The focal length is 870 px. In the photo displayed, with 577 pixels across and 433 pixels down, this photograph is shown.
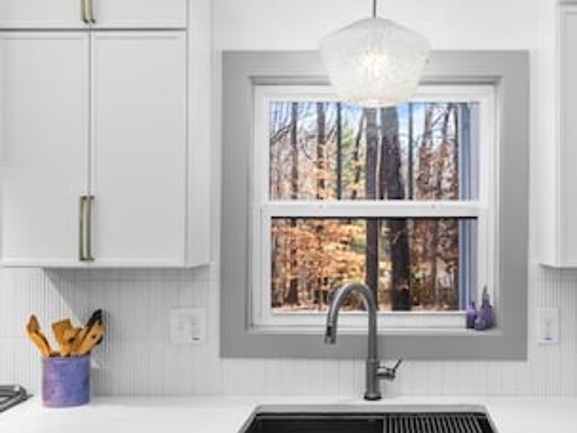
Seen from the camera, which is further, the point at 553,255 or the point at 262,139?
the point at 262,139

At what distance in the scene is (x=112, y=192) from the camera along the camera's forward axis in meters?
2.46

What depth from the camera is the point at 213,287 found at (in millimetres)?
2753

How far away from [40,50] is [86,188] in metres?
0.40

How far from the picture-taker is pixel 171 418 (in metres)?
2.42

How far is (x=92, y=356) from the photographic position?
9.16ft

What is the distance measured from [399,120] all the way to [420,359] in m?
0.76

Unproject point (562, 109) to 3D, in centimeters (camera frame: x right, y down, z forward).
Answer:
(74, -29, 231)

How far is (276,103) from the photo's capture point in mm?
2827

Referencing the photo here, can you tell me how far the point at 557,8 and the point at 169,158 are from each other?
113 centimetres

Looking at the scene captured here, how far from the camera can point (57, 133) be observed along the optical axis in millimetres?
2479

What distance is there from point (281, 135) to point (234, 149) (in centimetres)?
19

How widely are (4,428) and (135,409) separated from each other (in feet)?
1.19

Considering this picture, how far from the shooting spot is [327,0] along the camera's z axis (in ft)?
8.91

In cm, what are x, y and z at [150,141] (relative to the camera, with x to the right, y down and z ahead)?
(-37, -20, 246)

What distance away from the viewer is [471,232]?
9.08 feet

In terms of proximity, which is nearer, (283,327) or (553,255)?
(553,255)

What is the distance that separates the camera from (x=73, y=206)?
8.12 ft

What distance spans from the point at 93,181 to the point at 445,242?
110cm

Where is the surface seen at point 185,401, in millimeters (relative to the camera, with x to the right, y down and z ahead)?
(-307, 555, 2653)
